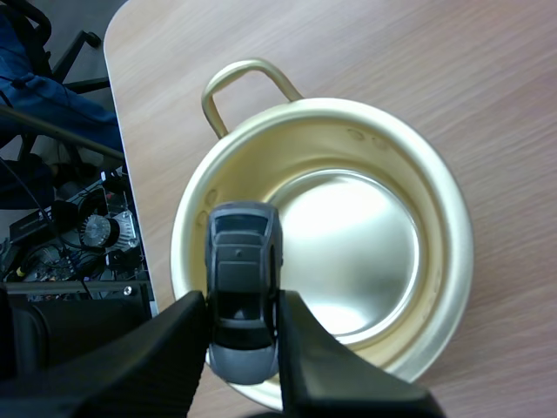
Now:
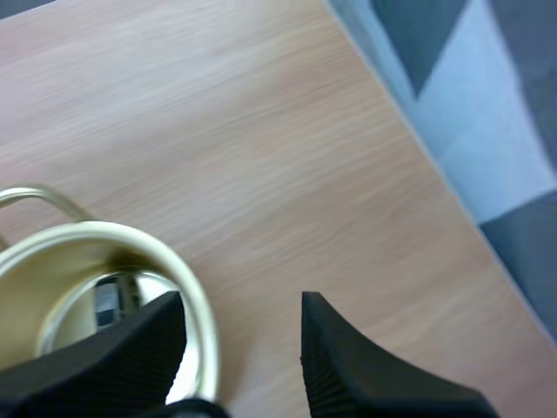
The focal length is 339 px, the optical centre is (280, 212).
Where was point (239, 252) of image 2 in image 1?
[464, 145]
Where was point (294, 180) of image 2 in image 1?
[546, 47]
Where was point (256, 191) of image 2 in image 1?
[485, 69]
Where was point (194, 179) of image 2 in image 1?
[400, 66]
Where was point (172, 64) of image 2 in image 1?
out of view
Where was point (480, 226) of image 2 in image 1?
out of view
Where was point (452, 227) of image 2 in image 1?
out of view
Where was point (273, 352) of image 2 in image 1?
[516, 265]
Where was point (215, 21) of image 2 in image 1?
out of view
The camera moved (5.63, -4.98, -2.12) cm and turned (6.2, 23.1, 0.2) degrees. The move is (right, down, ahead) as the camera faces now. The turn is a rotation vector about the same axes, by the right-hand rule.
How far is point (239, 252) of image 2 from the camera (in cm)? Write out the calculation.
In image 1: (464, 145)
Lens distortion: small
Corrected for the turn = (464, 145) rotated by (-6.2, -23.1, -0.2) degrees = (310, 188)
Disparity in x = 310 − 239 = 71 px
Pixels from centre = 310 − 280 = 30 px
Depth = (focal length × move right − pixels from centre × move ahead) / disparity = (339 × 5.63 − 30 × (-2.12)) / 71 = (1908.57 − (-63.6)) / 71 = 1972.17 / 71 = 27.8 cm
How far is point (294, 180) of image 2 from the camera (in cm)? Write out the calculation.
In image 1: (546, 47)
Lens distortion: small
Corrected for the turn = (546, 47) rotated by (-6.2, -23.1, -0.2) degrees = (365, 115)
Disparity in x = 365 − 294 = 71 px
Pixels from centre = 365 − 280 = 85 px
Depth = (focal length × move right − pixels from centre × move ahead) / disparity = (339 × 5.63 − 85 × (-2.12)) / 71 = (1908.57 − (-180.2)) / 71 = 2088.77 / 71 = 29.4 cm
